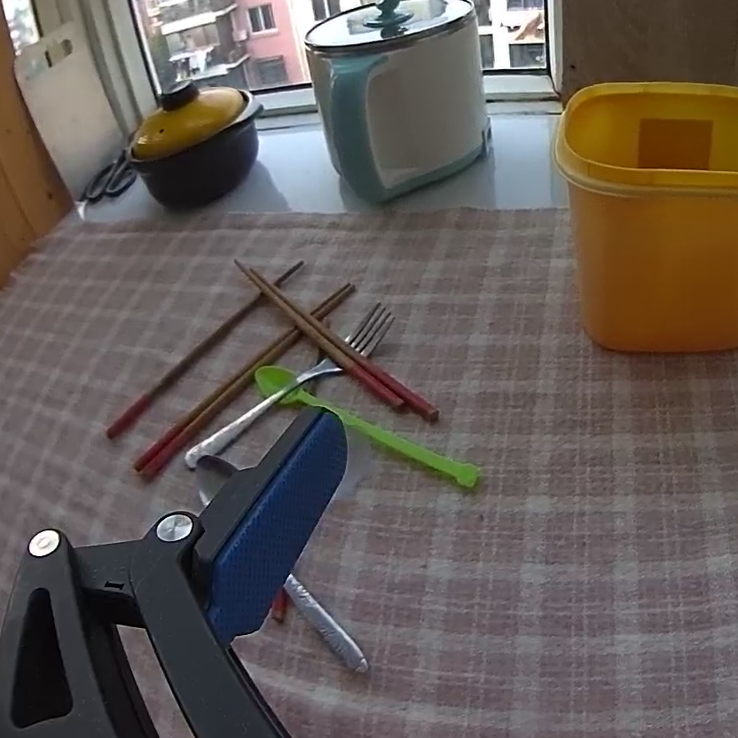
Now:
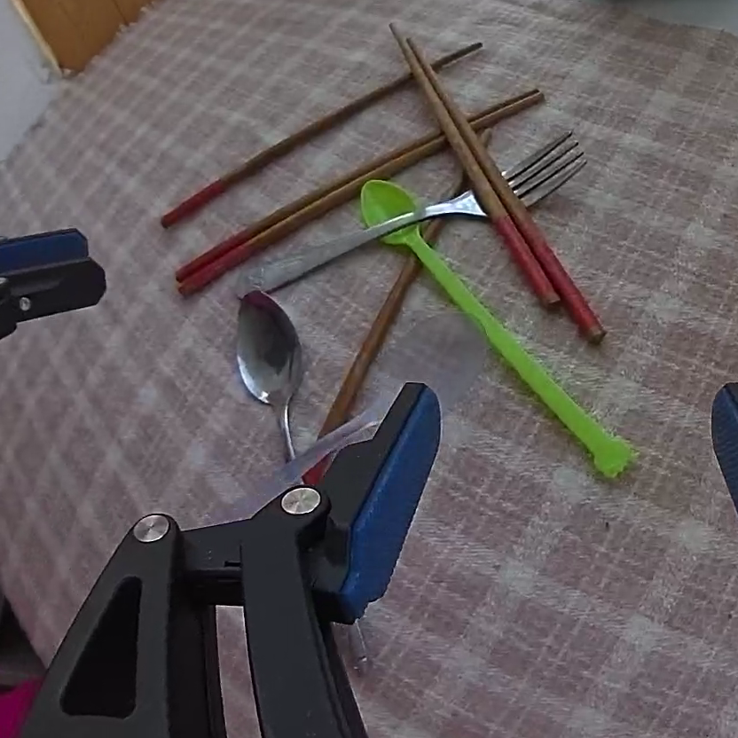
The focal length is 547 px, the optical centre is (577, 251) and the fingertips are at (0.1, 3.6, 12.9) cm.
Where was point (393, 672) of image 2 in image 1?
[387, 667]
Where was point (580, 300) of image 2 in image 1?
[416, 398]
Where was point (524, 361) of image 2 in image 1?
[395, 441]
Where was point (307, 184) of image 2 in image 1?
[213, 384]
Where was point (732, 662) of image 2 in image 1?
[601, 571]
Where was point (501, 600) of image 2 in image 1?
[436, 586]
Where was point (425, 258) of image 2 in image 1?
[312, 404]
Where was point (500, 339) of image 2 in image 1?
[376, 433]
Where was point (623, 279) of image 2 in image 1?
[439, 380]
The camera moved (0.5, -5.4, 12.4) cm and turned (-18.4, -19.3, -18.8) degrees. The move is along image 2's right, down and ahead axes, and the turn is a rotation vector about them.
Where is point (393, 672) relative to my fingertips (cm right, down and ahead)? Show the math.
In image 1: (387, 667)
Lens distortion: too large to triangulate
Estimated depth ≈ 14.4 cm
Right of the camera ≈ -6.6 cm
Down from the camera ≈ 15.1 cm
Offset = (right, down, depth) - fingertips = (-6.6, 15.1, 14.4) - (0.1, 3.6, 12.9) = (-6.7, 11.5, 1.5) cm
Between the fingers? no
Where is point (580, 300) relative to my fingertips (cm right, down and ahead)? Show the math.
In image 1: (416, 398)
Lens distortion: small
With the camera's turn undone = (416, 398) rotated by (18.4, 19.3, 18.8) degrees = (597, 192)
Shift in y = 192 - 300 = -108 px
Pixels from centre = 192 - 251 = -59 px
Depth = (focal length · move down - pixels from centre · move ahead) / shift = (547 · (-5.4) - (-59) · 12.4) / (-108) = (-2953.8 - (-731.6)) / (-108) = -2222.2 / (-108) = 20.6 cm
Right of the camera = (x - centre x) · depth / focal length = (580 - 577) · 20.6 / 547 = 0.1 cm
Down from the camera = (y - centre y) · depth / focal length = (300 - 251) · 20.6 / 547 = 1.8 cm
Offset = (right, down, depth) - fingertips = (0.1, 1.8, 20.6) - (0.1, 3.6, 12.9) = (0.0, -1.8, 7.7) cm
Between the fingers? no
